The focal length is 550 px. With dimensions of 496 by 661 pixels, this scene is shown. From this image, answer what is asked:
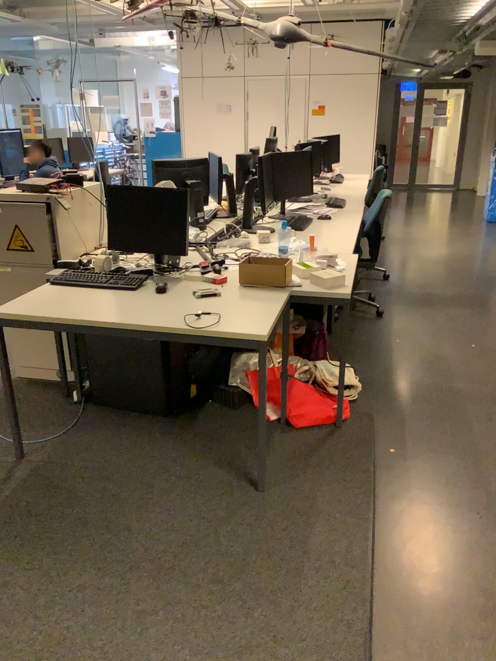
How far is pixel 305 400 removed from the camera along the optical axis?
295cm

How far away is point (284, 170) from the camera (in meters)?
4.39

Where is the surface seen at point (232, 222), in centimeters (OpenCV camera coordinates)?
(-11, -75, 407)

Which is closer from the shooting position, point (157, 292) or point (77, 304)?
point (77, 304)

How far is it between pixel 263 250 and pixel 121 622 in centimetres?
219

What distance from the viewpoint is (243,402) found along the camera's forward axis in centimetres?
304

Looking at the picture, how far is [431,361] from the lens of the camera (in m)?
3.60

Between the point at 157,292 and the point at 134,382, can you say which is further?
the point at 134,382

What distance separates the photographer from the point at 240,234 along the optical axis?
3777mm

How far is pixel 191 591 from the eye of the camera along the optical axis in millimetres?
1844

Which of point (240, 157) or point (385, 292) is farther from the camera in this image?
point (385, 292)

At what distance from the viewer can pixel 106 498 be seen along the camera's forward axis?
230cm

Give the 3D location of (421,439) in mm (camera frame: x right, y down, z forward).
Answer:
(866, 575, 2732)

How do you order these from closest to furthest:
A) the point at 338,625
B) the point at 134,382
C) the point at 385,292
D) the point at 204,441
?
the point at 338,625 → the point at 204,441 → the point at 134,382 → the point at 385,292

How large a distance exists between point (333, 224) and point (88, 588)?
10.3ft

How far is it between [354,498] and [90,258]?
72.6 inches

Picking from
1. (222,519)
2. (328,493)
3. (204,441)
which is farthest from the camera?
(204,441)

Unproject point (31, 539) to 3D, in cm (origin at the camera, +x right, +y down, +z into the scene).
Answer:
(-81, 82, 207)

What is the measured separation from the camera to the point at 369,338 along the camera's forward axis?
3.95 metres

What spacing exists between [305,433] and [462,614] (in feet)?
3.76

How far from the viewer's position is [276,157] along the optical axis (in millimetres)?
4363

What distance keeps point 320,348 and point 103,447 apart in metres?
1.23

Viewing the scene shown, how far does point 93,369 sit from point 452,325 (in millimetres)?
2705
